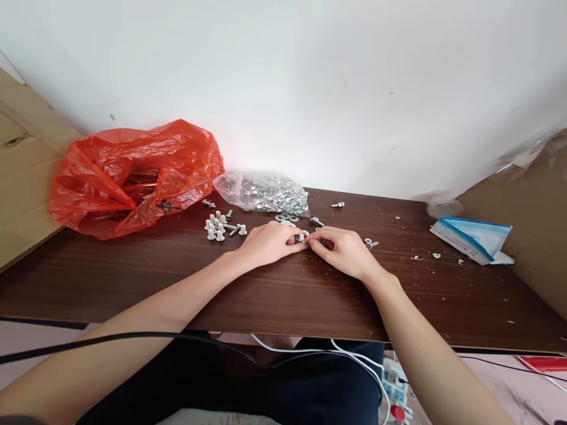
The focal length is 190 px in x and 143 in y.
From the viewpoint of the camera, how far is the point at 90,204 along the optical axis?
278 millimetres

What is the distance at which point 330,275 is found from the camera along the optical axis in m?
0.292

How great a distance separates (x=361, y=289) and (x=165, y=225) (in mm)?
347

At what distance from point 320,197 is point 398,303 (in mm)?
311

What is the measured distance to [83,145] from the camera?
0.913 feet

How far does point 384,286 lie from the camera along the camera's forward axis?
240 mm

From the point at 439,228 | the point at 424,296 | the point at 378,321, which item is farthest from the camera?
the point at 439,228

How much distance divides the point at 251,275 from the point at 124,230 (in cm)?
21.4

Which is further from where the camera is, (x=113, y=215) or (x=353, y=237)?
(x=113, y=215)

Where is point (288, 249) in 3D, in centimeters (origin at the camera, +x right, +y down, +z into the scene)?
(0.6, 7.4, 28.6)

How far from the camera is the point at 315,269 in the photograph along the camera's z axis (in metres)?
0.295

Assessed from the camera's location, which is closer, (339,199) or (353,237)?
(353,237)

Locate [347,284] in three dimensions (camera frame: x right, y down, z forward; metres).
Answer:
(0.094, 0.142, 0.283)

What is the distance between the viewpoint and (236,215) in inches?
15.00

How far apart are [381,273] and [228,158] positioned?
0.423 metres

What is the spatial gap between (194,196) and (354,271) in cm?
30.3

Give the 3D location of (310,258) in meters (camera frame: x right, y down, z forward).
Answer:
(0.044, 0.101, 0.313)

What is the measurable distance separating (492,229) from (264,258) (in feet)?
1.406

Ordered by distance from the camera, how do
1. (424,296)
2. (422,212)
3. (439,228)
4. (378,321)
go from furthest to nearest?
(422,212) > (439,228) > (424,296) > (378,321)

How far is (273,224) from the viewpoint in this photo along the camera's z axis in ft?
0.932

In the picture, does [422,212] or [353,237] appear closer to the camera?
[353,237]

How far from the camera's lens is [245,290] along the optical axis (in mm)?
255

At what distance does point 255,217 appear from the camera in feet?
1.272
